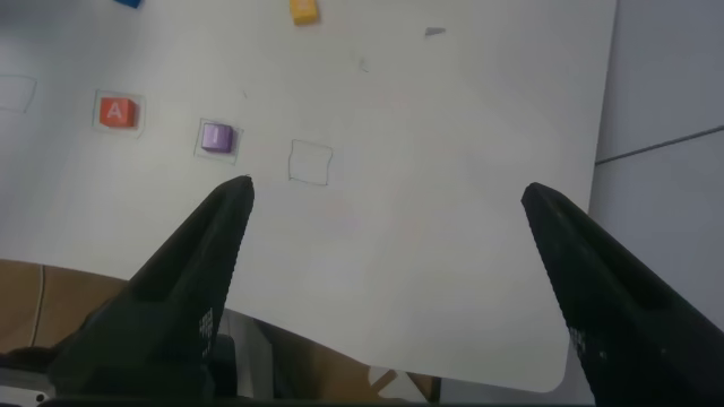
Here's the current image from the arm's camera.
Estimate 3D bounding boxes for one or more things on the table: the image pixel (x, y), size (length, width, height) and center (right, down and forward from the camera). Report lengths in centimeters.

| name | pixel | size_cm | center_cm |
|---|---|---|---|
| red letter cube | [115, 112] | [3.4, 3.2, 1.6] | [-27.7, -10.3, 41.5] |

